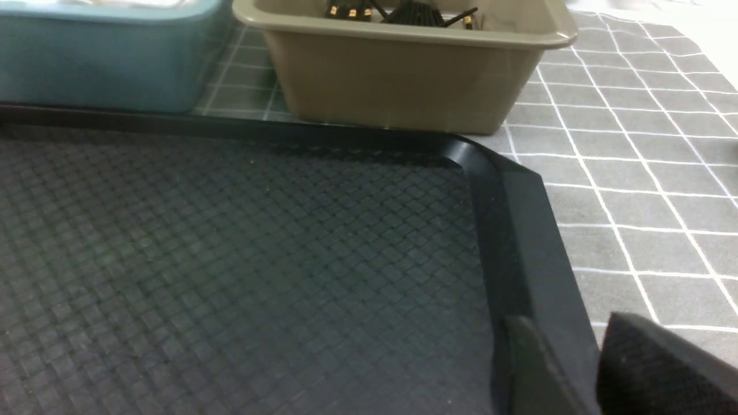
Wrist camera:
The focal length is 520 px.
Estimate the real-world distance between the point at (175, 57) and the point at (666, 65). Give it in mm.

about 446 millimetres

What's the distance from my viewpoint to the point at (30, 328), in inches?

about 9.7 inches

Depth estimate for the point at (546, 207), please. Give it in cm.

about 29.8 centimetres

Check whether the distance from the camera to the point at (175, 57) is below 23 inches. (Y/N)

Y

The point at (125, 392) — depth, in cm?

about 22.7 centimetres

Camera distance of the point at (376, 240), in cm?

about 30.4 centimetres

